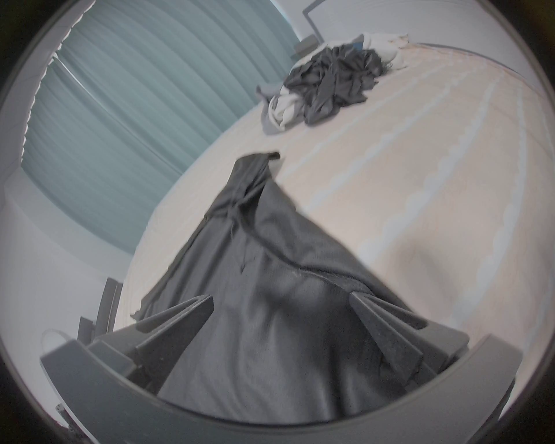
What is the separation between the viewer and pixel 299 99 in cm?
24.5

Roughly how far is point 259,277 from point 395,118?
0.268 m

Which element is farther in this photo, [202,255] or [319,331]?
[202,255]

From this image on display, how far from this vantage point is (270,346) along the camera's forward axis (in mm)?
98

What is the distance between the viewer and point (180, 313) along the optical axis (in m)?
0.061

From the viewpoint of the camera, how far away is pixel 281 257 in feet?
0.449

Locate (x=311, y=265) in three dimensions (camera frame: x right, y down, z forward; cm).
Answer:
(2.8, 3.5, 11.7)

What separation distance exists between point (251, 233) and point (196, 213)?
0.243m

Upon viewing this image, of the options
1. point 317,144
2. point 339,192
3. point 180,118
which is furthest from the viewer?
point 180,118

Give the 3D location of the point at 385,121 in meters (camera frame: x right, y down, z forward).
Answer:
(0.151, -0.140, 0.155)

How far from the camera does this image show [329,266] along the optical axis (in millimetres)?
108

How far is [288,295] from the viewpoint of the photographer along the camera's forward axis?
0.378ft

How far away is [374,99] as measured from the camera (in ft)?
0.640

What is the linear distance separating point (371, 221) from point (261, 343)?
0.135m

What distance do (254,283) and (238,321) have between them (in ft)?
0.134

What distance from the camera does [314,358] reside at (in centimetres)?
7.9

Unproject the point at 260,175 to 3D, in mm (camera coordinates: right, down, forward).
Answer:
(-23, -66, 204)

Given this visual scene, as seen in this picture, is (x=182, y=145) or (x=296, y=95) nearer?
(x=296, y=95)

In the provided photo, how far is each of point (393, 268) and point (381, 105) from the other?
0.844ft

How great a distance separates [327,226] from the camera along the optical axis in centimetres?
13.4

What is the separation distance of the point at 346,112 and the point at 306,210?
0.213m

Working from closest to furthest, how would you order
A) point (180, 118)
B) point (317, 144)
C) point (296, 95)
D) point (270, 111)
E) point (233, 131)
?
point (317, 144), point (296, 95), point (270, 111), point (233, 131), point (180, 118)

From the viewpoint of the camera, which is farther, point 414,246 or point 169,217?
point 169,217
